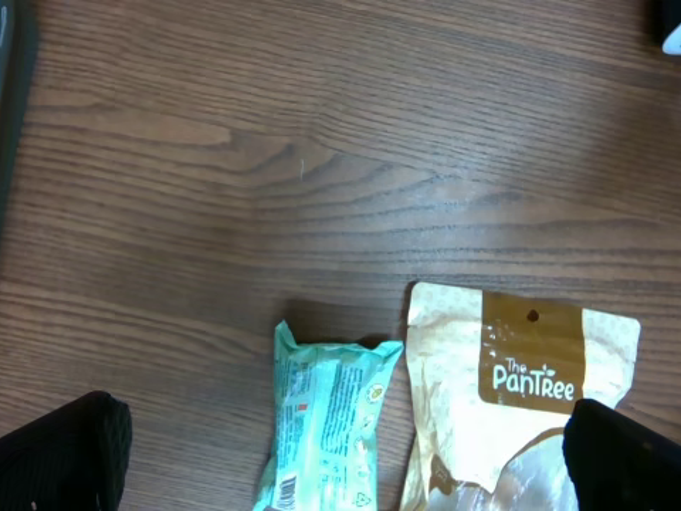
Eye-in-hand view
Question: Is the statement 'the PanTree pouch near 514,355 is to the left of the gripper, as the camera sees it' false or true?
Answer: false

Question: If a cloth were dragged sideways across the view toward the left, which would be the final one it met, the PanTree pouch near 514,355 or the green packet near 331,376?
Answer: the green packet

